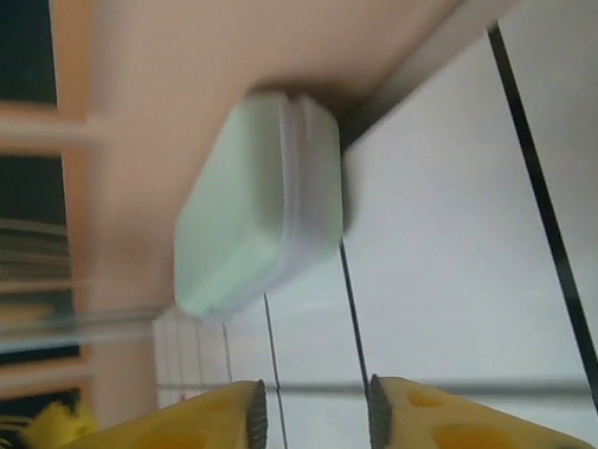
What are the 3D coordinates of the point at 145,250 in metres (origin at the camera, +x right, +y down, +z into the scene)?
(-0.135, 0.023, 0.411)

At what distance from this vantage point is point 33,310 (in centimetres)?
63.5

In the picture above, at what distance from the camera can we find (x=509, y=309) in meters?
0.13

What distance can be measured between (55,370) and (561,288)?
777 mm

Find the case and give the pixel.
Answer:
(248, 220)

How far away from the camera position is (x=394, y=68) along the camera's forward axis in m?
0.18

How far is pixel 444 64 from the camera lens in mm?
155

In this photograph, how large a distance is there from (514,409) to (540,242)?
47 mm

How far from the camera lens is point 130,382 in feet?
2.44

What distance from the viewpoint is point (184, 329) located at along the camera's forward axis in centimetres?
52.4

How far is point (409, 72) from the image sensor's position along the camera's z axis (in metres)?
0.17

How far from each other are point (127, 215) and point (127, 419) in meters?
0.53

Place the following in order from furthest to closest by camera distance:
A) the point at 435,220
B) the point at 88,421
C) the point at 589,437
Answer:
the point at 88,421 > the point at 435,220 > the point at 589,437

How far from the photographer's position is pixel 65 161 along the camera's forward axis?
0.792ft

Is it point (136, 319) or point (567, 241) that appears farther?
point (136, 319)

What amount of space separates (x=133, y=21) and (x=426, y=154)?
10.6cm

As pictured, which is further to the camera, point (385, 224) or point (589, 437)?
point (385, 224)

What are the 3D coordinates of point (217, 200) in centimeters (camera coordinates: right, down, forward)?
(-3.9, -1.1, 22.5)
